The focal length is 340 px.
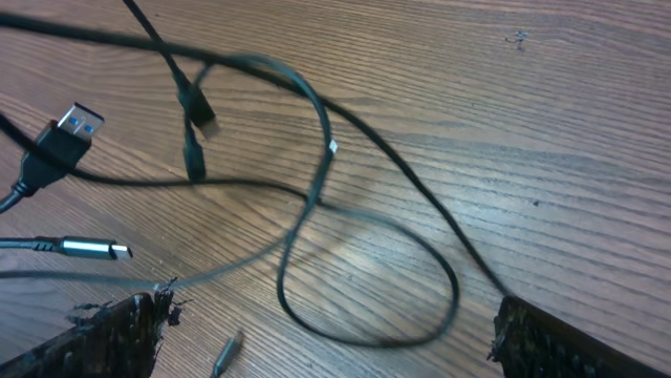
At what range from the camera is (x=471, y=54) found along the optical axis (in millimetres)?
267

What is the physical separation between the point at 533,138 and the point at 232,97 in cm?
26.1

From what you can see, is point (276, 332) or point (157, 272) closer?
point (276, 332)

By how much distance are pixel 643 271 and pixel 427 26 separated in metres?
0.23

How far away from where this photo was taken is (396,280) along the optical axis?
0.820 ft

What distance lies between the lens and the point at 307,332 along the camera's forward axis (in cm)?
26.2

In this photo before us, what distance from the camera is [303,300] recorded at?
268 millimetres

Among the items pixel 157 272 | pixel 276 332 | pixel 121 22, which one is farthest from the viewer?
pixel 121 22

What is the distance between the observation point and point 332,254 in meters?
0.27

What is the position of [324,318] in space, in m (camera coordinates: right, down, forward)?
(-0.006, 0.101, 0.260)

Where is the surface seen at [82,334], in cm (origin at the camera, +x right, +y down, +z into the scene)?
(-4.9, 2.9, 6.6)

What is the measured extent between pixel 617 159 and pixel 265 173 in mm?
259

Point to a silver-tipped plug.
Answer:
(94,250)

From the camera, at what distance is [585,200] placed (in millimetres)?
224

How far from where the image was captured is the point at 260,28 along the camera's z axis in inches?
13.22

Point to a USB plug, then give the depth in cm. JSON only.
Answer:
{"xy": [73, 126], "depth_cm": 13.7}

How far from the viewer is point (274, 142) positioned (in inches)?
11.99

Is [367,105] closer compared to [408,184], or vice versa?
[408,184]

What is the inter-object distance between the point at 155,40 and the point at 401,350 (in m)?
0.40
